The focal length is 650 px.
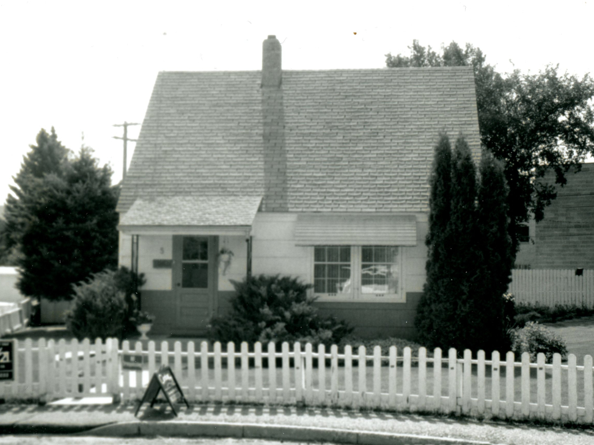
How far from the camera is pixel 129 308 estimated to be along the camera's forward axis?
13.4 meters

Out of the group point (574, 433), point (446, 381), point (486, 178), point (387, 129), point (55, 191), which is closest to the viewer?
point (574, 433)

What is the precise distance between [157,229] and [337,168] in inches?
169

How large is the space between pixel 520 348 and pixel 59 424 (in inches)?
322

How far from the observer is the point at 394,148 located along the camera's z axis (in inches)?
584

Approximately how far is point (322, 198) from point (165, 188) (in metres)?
3.49

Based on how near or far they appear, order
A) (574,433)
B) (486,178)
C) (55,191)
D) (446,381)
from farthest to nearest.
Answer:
(55,191) → (486,178) → (446,381) → (574,433)

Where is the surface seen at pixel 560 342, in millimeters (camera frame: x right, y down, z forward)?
(4911, 2236, 12143)

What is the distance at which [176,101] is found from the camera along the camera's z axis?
1617cm

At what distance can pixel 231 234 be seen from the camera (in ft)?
42.1

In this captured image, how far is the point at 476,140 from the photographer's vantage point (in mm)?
14555

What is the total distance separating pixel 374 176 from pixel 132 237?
5.44 meters

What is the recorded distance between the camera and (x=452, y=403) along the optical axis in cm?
805

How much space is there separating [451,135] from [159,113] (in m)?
7.02

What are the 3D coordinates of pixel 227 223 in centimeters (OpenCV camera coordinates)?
(-137, 2, 1261)

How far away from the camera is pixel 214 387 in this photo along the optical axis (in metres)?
8.43

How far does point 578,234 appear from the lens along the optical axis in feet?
94.9

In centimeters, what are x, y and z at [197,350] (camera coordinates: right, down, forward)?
(-197, 253, 1276)

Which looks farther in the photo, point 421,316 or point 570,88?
point 570,88

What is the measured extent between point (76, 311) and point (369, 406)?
6598mm

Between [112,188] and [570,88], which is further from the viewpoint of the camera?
[570,88]

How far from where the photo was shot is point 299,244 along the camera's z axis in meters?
13.4

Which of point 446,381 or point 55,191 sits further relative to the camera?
point 55,191
